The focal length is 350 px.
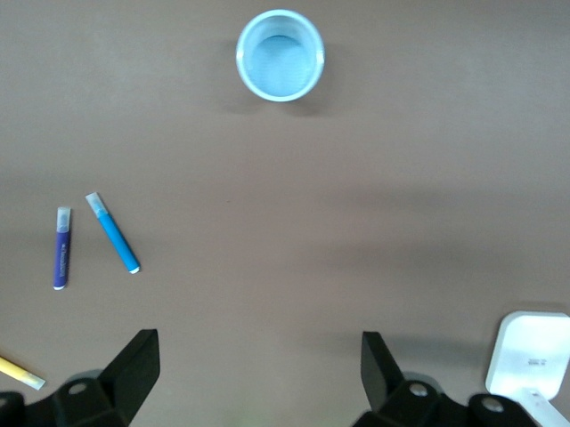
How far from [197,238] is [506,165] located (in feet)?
1.518

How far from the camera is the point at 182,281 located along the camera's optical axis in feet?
1.759

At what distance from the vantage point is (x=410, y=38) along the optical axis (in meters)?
0.444

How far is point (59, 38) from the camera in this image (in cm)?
44.2

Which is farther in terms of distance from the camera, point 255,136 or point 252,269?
point 252,269

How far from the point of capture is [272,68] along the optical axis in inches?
17.60

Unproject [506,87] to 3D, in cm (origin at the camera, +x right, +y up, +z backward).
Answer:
(29.6, 17.2, -46.2)

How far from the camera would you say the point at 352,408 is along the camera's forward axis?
1.988 ft

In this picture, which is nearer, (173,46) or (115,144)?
(173,46)

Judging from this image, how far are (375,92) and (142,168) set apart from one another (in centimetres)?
34.1

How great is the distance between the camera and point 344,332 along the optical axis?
56.3cm

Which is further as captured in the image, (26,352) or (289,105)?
(26,352)

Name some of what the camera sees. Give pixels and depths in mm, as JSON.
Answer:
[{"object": "white block", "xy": [530, 352], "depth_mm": 557}]

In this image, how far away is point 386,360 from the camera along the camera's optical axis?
0.401ft

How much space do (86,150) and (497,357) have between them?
0.713 meters

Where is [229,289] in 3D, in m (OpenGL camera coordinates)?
(-0.091, -0.117, -0.540)

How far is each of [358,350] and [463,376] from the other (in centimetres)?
19.4

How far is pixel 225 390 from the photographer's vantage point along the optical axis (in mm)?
593
